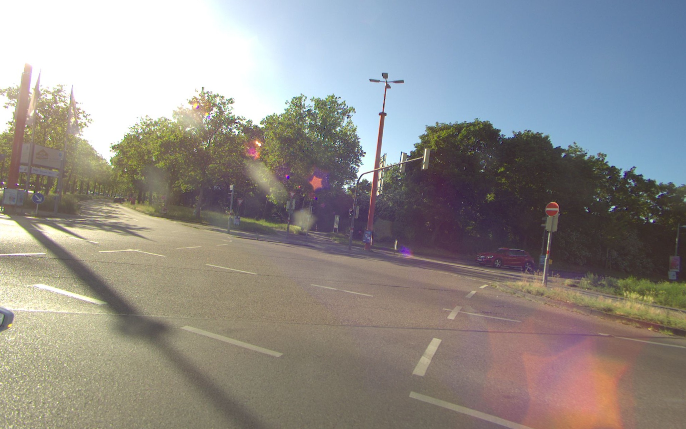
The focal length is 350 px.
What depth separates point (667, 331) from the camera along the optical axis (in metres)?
7.70

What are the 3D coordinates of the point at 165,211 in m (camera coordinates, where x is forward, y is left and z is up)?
(46.13, 23.38, 1.59)

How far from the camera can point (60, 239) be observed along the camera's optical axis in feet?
33.7

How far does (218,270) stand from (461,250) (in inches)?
1198

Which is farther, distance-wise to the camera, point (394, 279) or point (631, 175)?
point (631, 175)

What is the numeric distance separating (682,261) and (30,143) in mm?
73692

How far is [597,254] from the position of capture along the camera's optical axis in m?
41.4

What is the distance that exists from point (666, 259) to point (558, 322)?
1941 inches

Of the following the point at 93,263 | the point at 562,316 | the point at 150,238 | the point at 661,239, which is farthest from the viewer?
the point at 661,239

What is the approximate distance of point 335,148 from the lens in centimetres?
4508

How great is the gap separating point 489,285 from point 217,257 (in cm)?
951

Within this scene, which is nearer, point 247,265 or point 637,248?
point 247,265

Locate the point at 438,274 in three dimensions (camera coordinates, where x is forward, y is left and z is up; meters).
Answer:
(14.69, -3.94, -2.02)

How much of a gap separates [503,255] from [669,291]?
10.3 meters

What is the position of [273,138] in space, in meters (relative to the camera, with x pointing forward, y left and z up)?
(43.06, 8.62, 10.01)

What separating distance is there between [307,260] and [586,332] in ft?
29.0

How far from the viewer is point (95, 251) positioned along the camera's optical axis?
8.81 m

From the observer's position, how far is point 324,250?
20743 millimetres

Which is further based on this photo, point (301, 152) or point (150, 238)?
point (301, 152)

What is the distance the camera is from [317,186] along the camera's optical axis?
43444mm

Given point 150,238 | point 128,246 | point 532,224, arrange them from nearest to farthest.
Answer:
point 128,246 → point 150,238 → point 532,224

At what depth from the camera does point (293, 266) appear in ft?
35.1

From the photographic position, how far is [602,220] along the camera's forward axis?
42.4 metres
